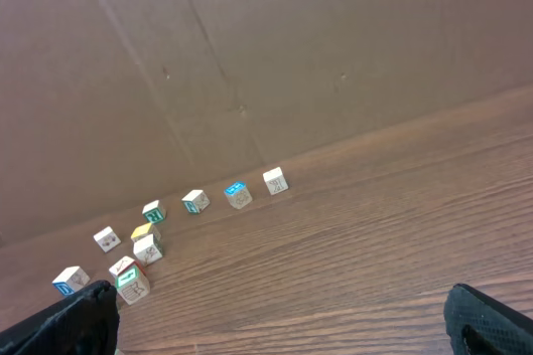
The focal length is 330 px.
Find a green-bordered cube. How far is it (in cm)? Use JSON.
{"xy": [132, 282], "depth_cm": 40.9}
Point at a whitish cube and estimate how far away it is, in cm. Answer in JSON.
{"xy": [72, 281], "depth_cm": 48.2}
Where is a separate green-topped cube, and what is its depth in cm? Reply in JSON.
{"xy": [154, 211], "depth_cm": 58.7}
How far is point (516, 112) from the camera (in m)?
0.47
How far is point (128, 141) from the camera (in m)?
0.66
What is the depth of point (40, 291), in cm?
53.8
